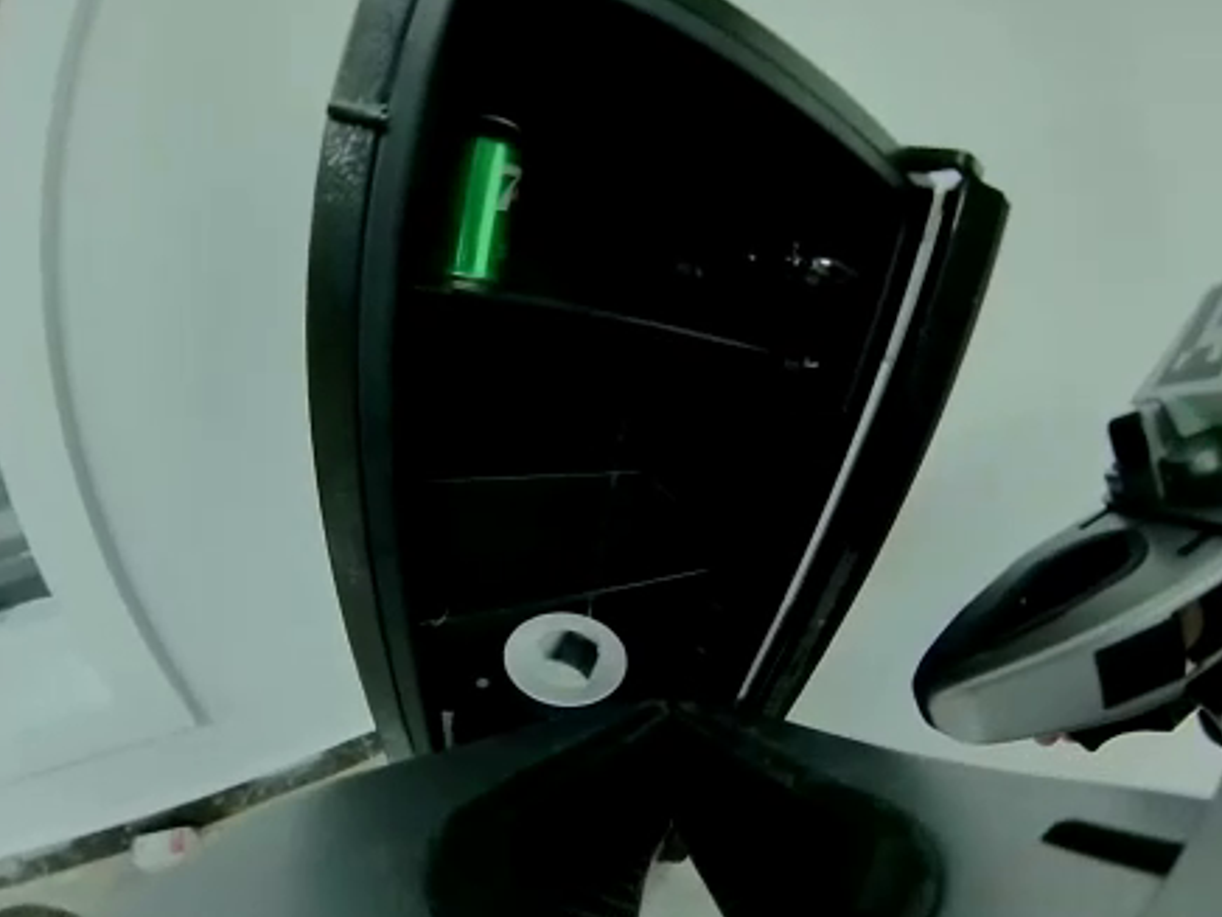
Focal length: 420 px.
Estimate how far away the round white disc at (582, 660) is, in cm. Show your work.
Physical size: about 14.6 cm
Endpoints: (505, 660), (626, 660)
Size in the image = 626 - 505 = 121 px
Depth = focal length * physical size / size in the image = 420 * 14.6 / 121 = 50.7 cm
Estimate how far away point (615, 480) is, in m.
0.601
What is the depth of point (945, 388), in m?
0.284
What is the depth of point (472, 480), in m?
0.459
